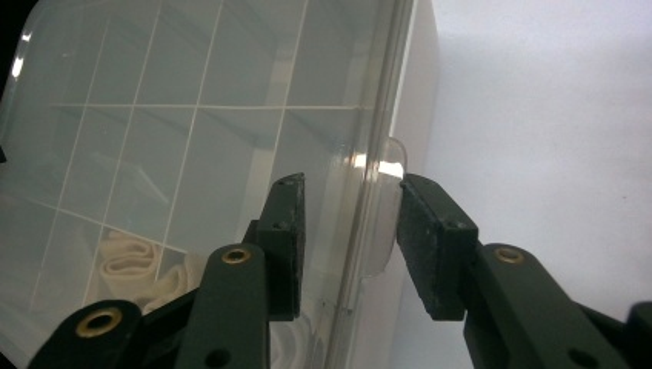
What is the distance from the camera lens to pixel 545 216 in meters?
0.151

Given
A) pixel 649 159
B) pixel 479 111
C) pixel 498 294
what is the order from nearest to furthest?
pixel 498 294, pixel 649 159, pixel 479 111

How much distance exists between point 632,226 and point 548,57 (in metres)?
0.085

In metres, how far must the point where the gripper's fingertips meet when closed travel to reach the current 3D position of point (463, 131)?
0.095

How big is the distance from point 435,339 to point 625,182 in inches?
4.24

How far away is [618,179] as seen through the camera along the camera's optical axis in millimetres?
141

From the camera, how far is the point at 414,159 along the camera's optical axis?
0.154 meters

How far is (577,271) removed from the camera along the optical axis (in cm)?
14.2

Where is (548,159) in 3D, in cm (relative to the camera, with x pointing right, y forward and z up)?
(10.4, 15.5, 1.2)

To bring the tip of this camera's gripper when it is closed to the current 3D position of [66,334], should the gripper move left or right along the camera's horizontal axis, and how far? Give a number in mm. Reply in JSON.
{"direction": "left", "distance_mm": 50}

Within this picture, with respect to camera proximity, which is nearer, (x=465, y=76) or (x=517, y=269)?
(x=517, y=269)

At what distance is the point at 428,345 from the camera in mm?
163

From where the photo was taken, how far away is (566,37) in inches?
6.32

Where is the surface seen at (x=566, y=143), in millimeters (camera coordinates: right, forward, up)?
(111, 152, 19)

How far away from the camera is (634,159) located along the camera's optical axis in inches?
5.51

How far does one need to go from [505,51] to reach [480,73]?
0.015 m

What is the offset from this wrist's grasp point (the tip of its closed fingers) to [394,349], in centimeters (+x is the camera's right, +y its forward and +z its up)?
(2.7, 5.7, -7.8)

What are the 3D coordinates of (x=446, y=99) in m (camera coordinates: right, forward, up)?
(0.066, 0.181, 0.046)

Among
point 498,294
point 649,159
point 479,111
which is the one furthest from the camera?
point 479,111

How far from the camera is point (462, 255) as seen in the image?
0.074 metres

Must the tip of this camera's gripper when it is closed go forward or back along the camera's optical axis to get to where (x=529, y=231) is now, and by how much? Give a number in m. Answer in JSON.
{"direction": "forward", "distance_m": 0.040}

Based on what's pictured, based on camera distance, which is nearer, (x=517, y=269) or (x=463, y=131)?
(x=517, y=269)

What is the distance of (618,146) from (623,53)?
0.143 feet

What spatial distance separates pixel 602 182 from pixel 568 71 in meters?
0.055

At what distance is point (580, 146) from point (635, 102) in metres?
0.027

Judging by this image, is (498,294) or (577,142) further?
(577,142)

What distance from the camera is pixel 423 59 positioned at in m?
0.139
